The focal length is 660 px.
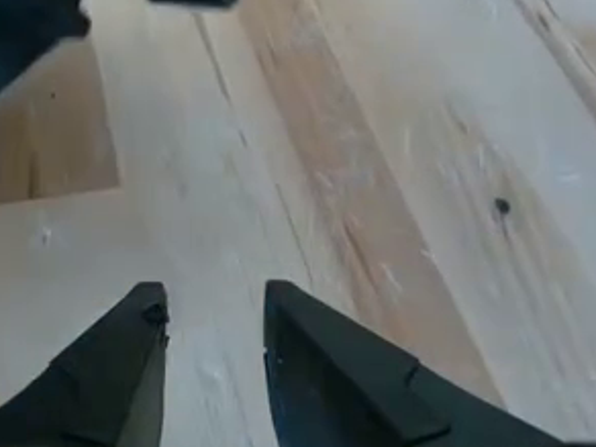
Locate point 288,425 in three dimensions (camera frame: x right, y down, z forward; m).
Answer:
(-0.002, 0.027, 0.092)

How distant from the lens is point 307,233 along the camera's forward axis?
8.12 inches

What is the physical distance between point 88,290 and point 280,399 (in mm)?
104

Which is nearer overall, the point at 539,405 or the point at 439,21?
the point at 539,405

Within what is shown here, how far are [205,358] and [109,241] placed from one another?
46mm

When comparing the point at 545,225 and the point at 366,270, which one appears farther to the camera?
the point at 545,225

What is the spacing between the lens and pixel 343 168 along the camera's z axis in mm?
224

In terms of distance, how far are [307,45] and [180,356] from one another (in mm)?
134

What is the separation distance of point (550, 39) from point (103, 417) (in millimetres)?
261

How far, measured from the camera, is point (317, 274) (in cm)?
19.9

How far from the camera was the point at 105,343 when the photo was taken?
0.077m

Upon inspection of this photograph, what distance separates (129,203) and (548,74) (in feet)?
0.538

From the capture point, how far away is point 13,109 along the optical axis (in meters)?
0.214

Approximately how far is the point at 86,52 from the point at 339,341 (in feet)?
0.620

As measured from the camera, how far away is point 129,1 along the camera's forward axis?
254 millimetres

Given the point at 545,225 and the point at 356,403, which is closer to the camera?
the point at 356,403

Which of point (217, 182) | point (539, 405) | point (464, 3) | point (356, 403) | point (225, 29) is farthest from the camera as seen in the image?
point (464, 3)

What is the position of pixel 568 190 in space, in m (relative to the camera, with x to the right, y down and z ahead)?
(0.085, -0.011, 0.234)

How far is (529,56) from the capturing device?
270 millimetres

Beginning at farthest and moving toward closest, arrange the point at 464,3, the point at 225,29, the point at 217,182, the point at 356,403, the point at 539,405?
the point at 464,3 > the point at 225,29 > the point at 217,182 > the point at 539,405 > the point at 356,403

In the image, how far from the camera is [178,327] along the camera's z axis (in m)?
0.181

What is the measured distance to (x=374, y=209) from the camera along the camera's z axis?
216 mm

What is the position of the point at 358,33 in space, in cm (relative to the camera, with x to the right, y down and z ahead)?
(2.2, -7.4, 26.3)
